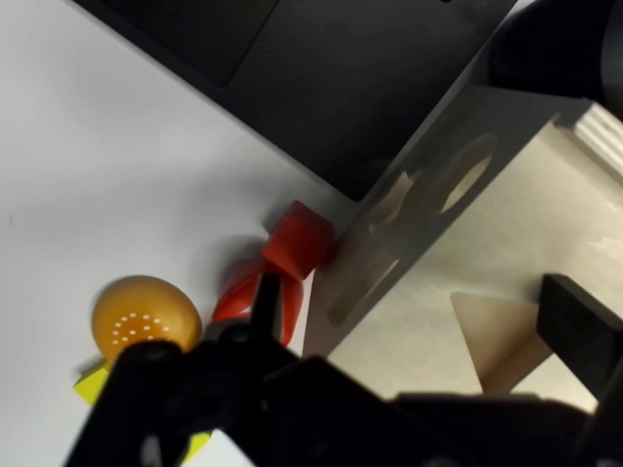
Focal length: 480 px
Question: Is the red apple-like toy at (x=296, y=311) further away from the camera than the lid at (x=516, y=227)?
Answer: Yes

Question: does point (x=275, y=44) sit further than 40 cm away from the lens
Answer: No

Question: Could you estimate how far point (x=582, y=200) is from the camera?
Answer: 14.0 cm

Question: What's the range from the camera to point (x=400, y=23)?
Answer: 23.2 cm

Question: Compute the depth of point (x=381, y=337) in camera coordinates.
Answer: 16.1 cm

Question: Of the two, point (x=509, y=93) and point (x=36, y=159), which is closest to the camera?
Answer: Point (x=509, y=93)

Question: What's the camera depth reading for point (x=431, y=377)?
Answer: 16.4 cm

